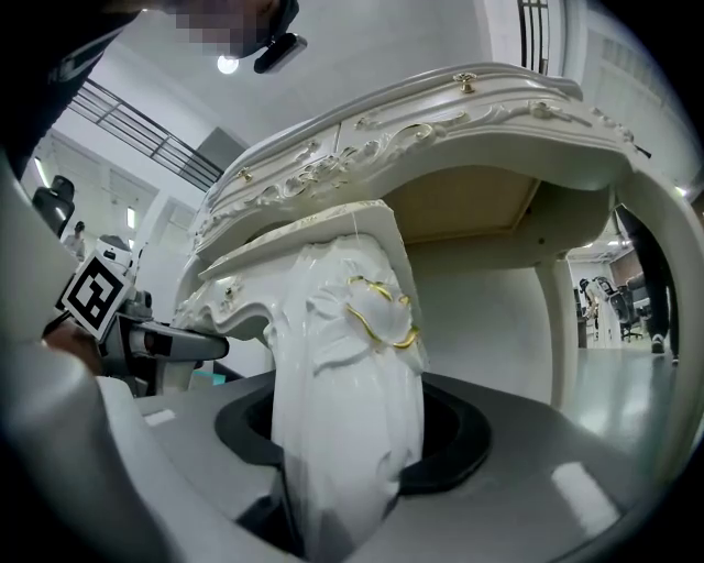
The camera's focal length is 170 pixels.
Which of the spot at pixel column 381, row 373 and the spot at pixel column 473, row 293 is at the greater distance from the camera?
spot at pixel column 473, row 293

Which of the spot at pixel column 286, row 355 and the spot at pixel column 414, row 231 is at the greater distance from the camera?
spot at pixel column 414, row 231

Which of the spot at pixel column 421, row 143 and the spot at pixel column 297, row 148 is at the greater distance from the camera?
spot at pixel column 297, row 148

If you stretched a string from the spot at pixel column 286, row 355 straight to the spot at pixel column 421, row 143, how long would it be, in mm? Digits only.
196

